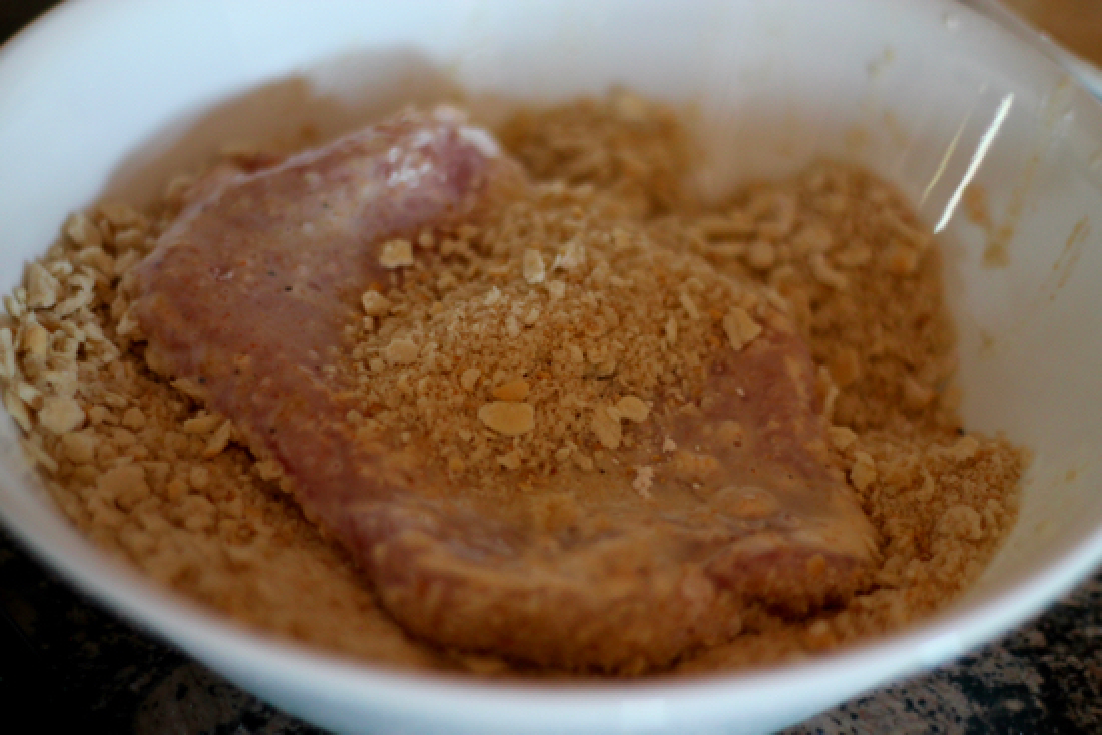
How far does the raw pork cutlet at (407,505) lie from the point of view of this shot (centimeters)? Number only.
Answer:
17.4
